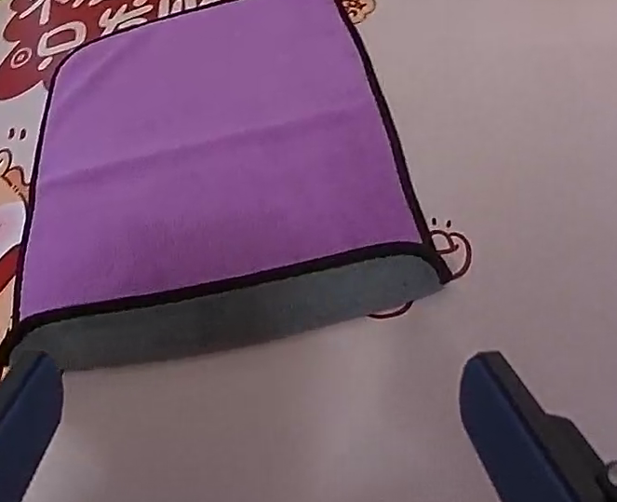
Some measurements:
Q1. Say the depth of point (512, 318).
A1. ~334 mm.

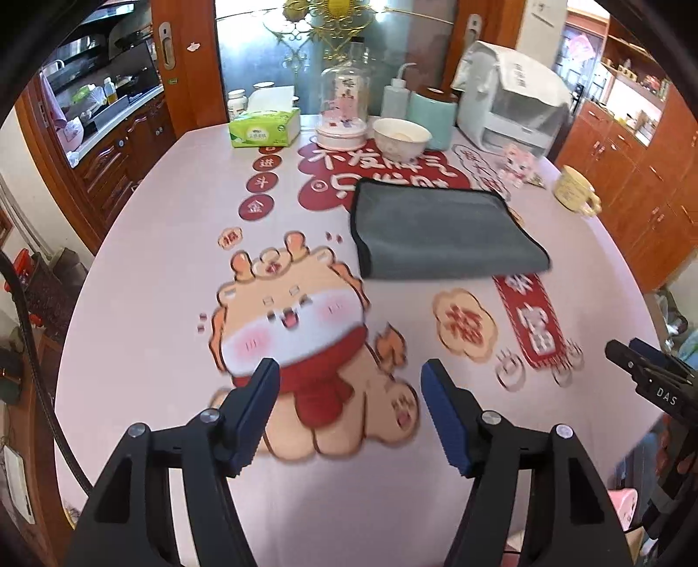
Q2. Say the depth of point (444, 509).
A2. ~182 mm.

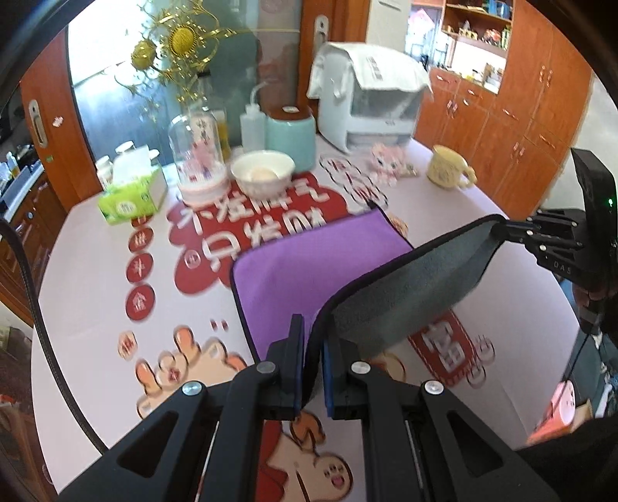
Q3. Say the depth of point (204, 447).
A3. ~51 mm.

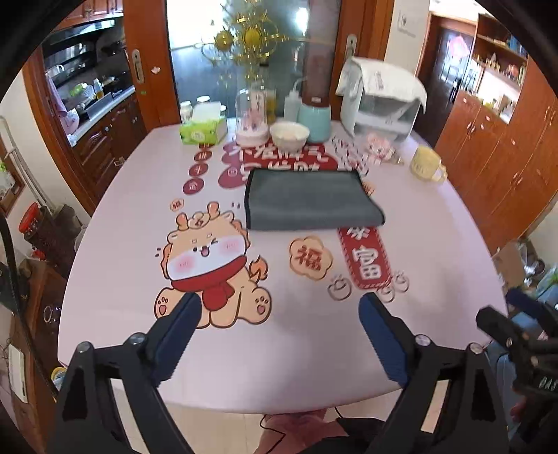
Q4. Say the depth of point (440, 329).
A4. ~307 mm.

